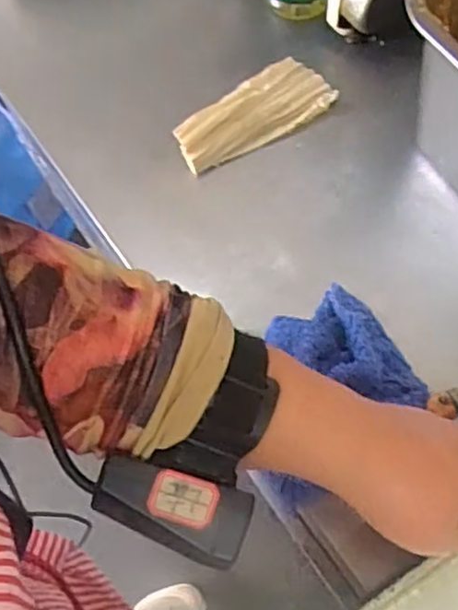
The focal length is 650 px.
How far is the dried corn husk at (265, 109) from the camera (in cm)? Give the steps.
Edge pixels: (181, 155), (321, 75)
Actual size ~ 13.9 cm
Size in the image = sqrt((321 - 181)**2 + (155 - 75)**2) = 161 px
Depth = focal length * actual size / size in the image = 650 * 13.9 / 161 = 56.1 cm
